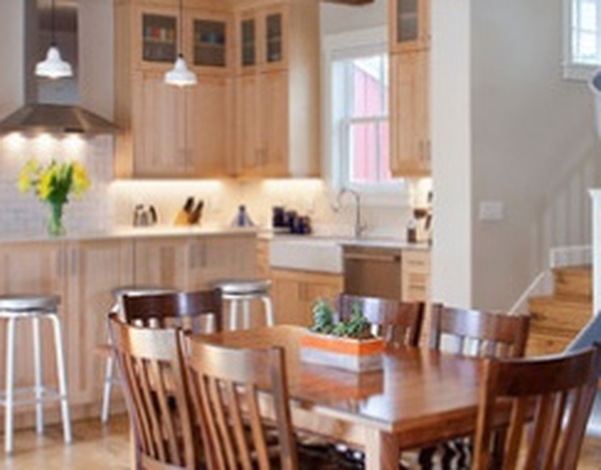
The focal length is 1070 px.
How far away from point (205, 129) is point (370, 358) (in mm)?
6084

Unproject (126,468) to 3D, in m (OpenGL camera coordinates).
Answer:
(-0.81, -1.09, -5.09)

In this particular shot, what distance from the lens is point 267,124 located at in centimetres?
919

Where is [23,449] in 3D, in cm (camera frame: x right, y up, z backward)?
(-138, -107, -549)

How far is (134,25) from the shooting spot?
8.80 m

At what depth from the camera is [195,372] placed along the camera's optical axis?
3.11 metres

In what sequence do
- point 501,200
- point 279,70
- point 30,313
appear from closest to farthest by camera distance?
point 30,313, point 501,200, point 279,70

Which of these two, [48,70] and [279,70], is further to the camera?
[279,70]

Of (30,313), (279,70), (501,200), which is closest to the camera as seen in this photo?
(30,313)

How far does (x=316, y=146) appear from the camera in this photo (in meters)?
9.03

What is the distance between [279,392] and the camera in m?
2.83

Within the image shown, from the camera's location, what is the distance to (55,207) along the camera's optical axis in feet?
20.1

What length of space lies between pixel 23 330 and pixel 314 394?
3.35 meters

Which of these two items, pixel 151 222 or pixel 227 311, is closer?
pixel 227 311

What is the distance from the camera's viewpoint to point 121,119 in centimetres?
892

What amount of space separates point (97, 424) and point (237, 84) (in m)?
4.16

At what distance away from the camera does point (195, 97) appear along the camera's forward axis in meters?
9.21

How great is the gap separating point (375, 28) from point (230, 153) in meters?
1.81

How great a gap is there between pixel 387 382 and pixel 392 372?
0.49 ft

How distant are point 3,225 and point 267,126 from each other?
231 centimetres

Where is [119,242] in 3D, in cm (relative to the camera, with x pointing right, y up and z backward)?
(-104, -4, -623)

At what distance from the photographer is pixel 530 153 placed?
6.72 metres

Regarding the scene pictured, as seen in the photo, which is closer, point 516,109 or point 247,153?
point 516,109
